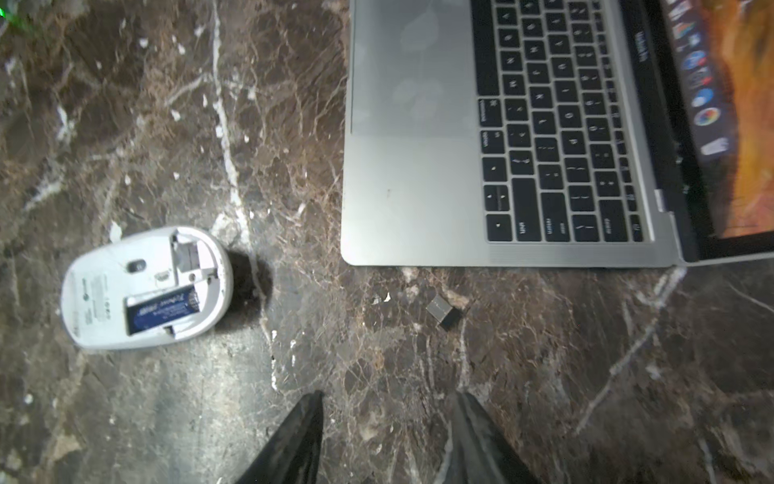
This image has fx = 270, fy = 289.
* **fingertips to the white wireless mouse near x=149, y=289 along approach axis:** 5.8 centimetres
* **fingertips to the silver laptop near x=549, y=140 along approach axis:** 13.8 centimetres
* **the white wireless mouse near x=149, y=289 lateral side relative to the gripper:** Left
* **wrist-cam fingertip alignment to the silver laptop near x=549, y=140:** Right by 11.4 centimetres and up by 6.7 centimetres
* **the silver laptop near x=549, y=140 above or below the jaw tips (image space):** Above
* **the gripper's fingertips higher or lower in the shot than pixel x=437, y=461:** Higher
